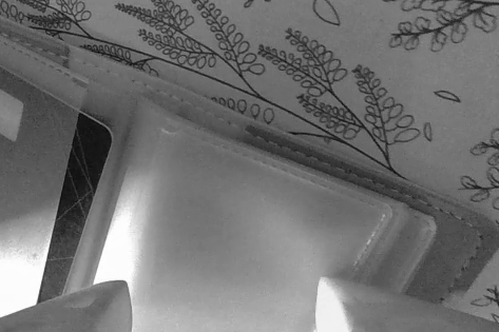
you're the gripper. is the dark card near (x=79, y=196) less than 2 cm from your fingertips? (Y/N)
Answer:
N.
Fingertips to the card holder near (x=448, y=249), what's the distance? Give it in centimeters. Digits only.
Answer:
5.0
